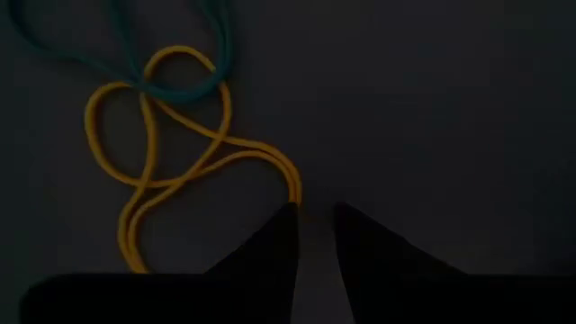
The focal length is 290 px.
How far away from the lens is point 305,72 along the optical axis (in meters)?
0.097

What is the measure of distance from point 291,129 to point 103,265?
0.098 m

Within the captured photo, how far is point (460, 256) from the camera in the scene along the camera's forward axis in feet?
0.360

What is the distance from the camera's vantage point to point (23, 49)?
101 millimetres

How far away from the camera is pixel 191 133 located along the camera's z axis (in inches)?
4.11

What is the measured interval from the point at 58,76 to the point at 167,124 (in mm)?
42

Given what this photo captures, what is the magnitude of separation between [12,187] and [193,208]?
7.4 centimetres

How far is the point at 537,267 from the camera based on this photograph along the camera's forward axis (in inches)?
4.29

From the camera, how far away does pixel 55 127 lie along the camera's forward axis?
0.107 meters

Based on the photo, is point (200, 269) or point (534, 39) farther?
point (200, 269)

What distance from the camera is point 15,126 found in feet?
0.354

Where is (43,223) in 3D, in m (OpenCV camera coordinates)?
(-0.101, 0.024, 0.118)

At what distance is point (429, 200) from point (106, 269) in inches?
5.23

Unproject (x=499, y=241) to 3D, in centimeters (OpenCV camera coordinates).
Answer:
(7.8, 2.9, 10.7)

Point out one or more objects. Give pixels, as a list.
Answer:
- yellow rubber band (172, 153)

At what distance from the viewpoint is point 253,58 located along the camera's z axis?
97mm
